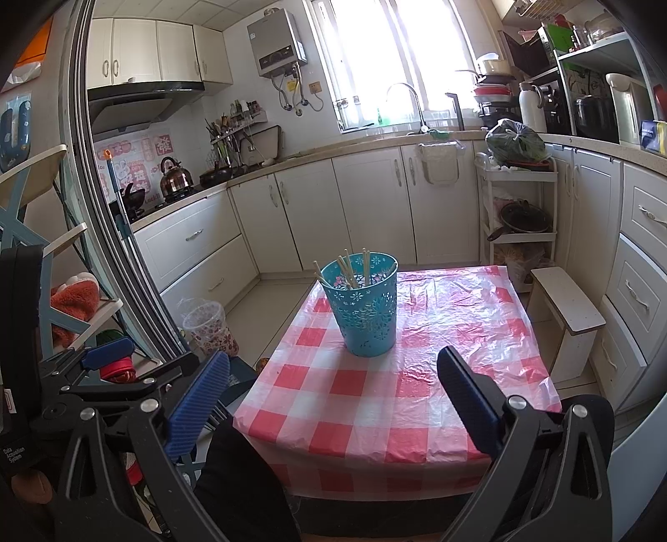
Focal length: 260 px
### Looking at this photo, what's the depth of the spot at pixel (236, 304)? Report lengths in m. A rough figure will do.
1.66 m.

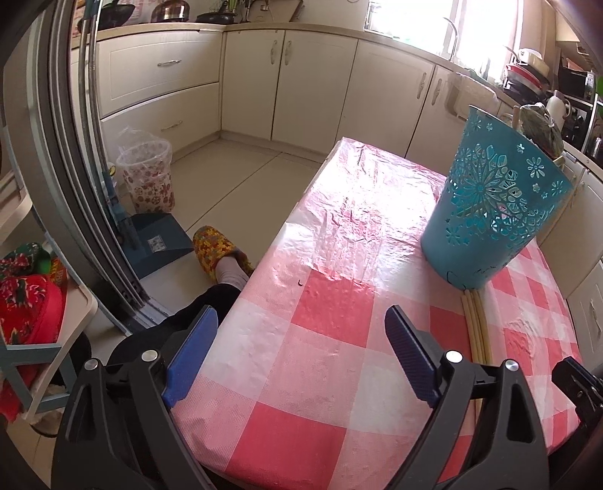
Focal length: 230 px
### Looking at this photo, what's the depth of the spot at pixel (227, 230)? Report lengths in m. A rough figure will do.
0.83 m.

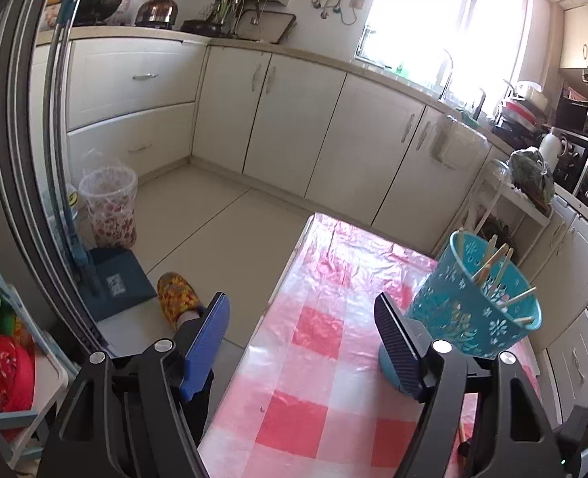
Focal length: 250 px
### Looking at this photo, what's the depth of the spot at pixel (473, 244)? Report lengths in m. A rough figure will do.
0.22 m.

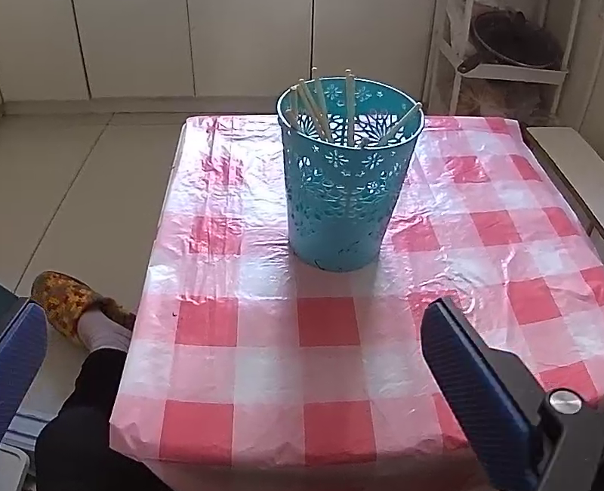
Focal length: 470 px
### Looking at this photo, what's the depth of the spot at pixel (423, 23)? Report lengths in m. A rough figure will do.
1.25 m.

